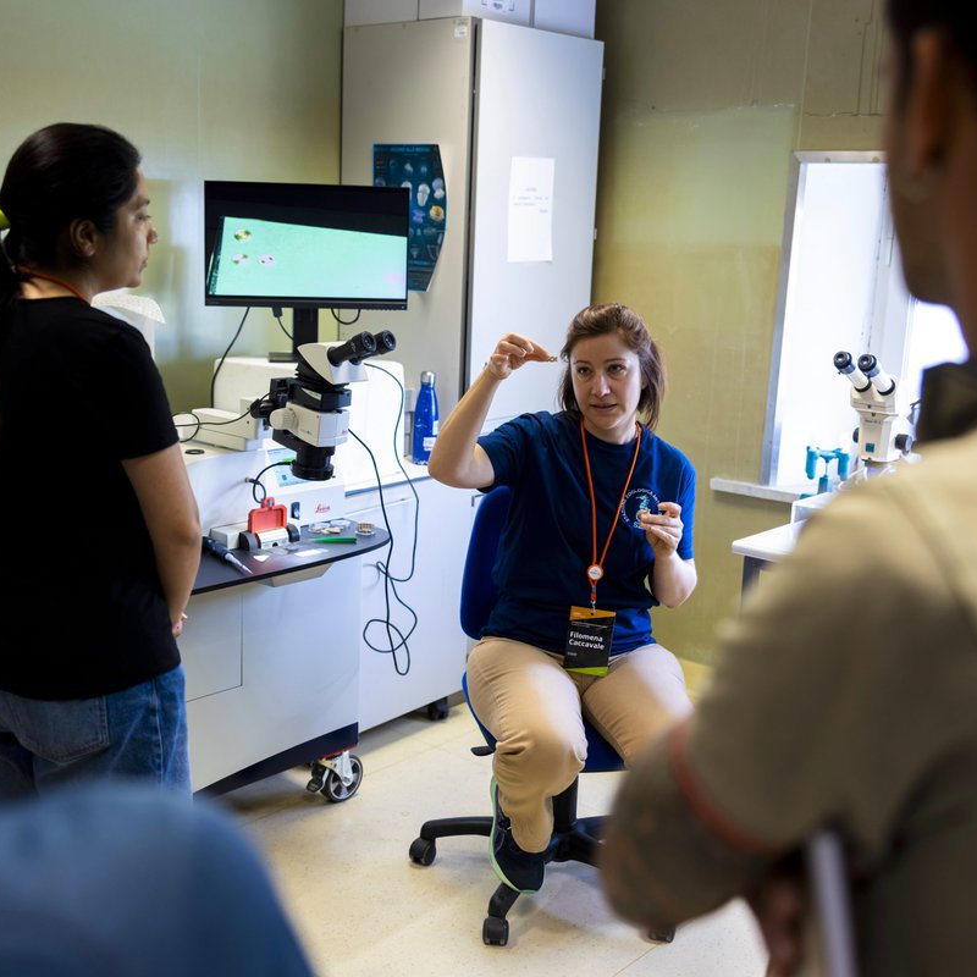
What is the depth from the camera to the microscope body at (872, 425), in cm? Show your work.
Edges: (864, 353), (882, 471)
Physical span parallel to the image plane ≈ 29.2 cm
Apparent span = sqrt((882 - 864)^2 + (471 - 353)^2) = 119 px
Focal length ≈ 1200 px
Distance = focal length * physical span / apparent span = 1200 * 29.2 / 119 = 294.5 cm
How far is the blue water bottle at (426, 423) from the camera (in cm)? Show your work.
Edges: (424, 371), (424, 465)
Physical span parallel to the image plane ≈ 28.0 cm
Apparent span = 465 - 371 = 94 px
Distance = focal length * physical span / apparent span = 1200 * 28.0 / 94 = 357.4 cm
